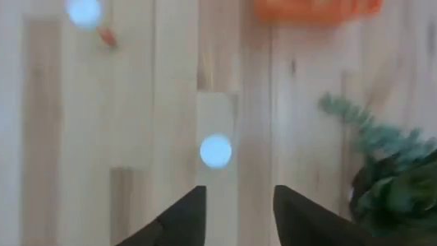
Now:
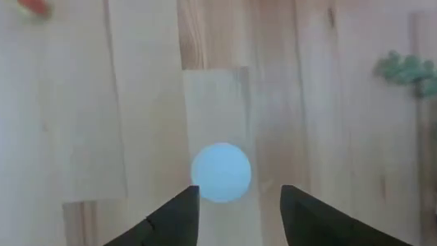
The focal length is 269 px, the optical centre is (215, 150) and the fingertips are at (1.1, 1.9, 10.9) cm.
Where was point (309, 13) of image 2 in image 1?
[280, 63]
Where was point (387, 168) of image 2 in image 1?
[321, 165]
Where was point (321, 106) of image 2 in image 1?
[282, 123]
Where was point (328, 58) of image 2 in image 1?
[289, 92]
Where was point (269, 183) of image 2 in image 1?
[245, 166]
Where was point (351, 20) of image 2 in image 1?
[305, 71]
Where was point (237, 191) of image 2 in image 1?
[223, 163]
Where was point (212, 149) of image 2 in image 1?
[210, 140]
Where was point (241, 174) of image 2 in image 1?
[226, 154]
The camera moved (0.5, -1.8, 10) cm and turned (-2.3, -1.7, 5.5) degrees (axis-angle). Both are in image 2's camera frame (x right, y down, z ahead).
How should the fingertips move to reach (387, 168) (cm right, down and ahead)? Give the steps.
Match in image 1: (321, 165)
Lens distortion: small
With the camera's turn undone = (321, 165) rotated by (2.3, 1.7, -5.5) degrees = (331, 144)
Shift in x = 331 - 387 = -56 px
Pixels from centre = 331 - 215 = 116 px
Depth = (focal length * move right - pixels from centre * move ahead) / shift = (269 * 0.5 - 116 * 10) / (-56) = (134.5 - 1160) / (-56) = -1025.5 / (-56) = 18.3 cm
Right of the camera = (x - centre x) * depth / focal length = (387 - 215) * 18.3 / 269 = 11.7 cm
Down from the camera = (y - centre y) * depth / focal length = (168 - 150) * 18.3 / 269 = 1.2 cm
Offset = (right, down, depth) - fingertips = (11.7, 1.2, 18.3) - (1.1, 1.9, 10.9) = (10.6, -0.7, 7.4) cm
Between the fingers? no
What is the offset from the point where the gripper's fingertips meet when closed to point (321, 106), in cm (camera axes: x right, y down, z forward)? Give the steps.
Match in image 1: (282, 123)
Lens distortion: small
With the camera's turn undone = (282, 123) rotated by (2.3, 1.7, -5.5) degrees = (287, 105)
Shift in x = 287 - 321 = -34 px
Pixels from centre = 287 - 215 = 72 px
Depth = (focal length * move right - pixels from centre * move ahead) / shift = (269 * 0.5 - 72 * 10) / (-34) = (134.5 - 720) / (-34) = -585.5 / (-34) = 17.2 cm
Right of the camera = (x - centre x) * depth / focal length = (321 - 215) * 17.2 / 269 = 6.8 cm
Down from the camera = (y - centre y) * depth / focal length = (106 - 150) * 17.2 / 269 = -2.8 cm
Offset = (right, down, depth) - fingertips = (6.8, -2.8, 17.2) - (1.1, 1.9, 10.9) = (5.7, -4.7, 6.3) cm
Between the fingers? no
